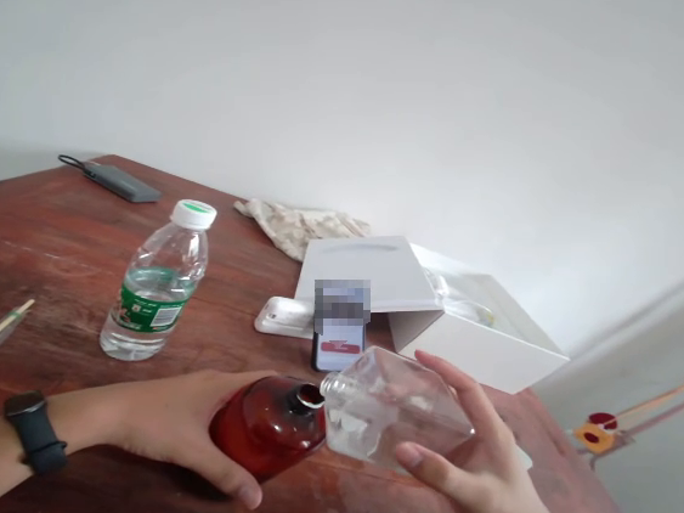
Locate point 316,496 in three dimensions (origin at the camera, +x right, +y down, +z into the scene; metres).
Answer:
(-0.024, 0.273, 0.325)

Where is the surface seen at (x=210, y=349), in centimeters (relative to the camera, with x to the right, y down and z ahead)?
(-15.3, 14.2, 42.4)

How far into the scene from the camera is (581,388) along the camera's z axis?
134.2cm

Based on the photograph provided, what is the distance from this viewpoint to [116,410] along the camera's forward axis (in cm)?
23.5

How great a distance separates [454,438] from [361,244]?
0.532 m

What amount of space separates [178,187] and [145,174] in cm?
7.7

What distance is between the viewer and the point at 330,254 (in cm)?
69.9

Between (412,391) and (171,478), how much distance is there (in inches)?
8.07

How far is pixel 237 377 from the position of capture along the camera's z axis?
11.60 inches

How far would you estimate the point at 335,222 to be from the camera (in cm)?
94.7

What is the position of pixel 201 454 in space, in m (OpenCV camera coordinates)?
(-0.091, 0.170, 0.237)

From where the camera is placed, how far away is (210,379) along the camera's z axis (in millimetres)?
283

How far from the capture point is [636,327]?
122.7 centimetres

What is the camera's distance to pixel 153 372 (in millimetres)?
361

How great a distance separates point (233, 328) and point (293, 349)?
0.282 feet

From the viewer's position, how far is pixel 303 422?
0.869 feet
